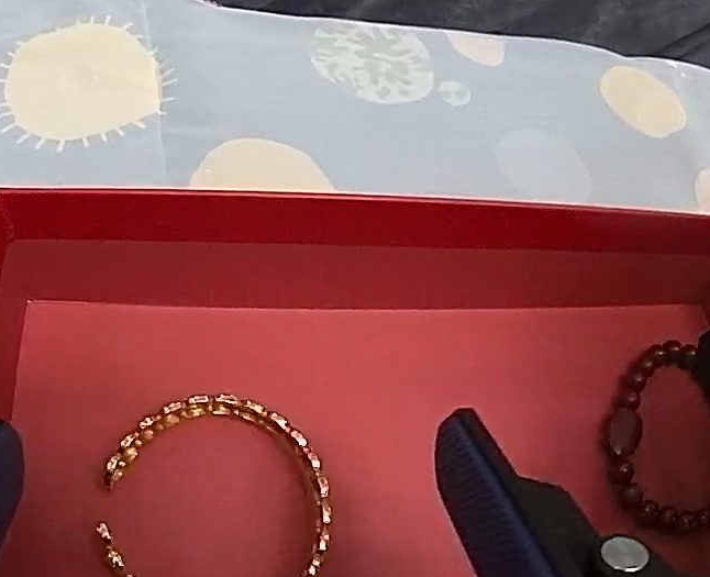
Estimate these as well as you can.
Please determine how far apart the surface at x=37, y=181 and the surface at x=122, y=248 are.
Straight line: 2.5 inches.
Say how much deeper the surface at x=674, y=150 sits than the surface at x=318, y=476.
Looks like 4.5 inches.
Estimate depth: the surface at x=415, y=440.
Approximately 7.2 inches.
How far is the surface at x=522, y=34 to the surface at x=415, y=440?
About 27.6 inches, straight-line.
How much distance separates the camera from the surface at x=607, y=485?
Looks like 7.4 inches.
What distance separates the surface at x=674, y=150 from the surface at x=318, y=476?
The distance is about 8.8 inches.
